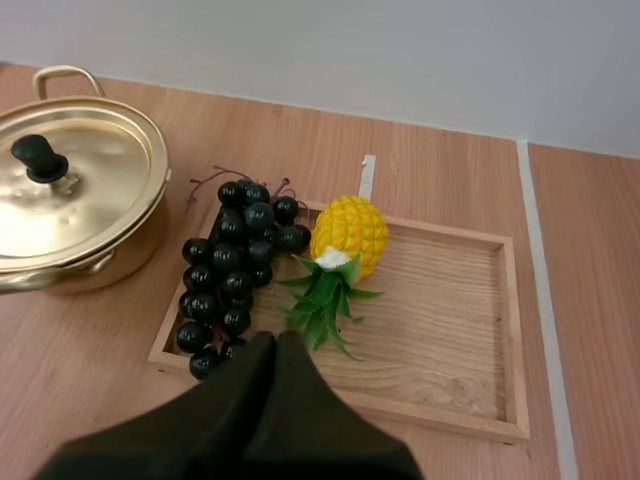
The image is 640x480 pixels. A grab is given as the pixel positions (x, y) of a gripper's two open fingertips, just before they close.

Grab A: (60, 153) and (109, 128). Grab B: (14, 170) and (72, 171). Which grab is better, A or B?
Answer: B

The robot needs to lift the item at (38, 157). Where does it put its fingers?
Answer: [[8, 184], [84, 154]]

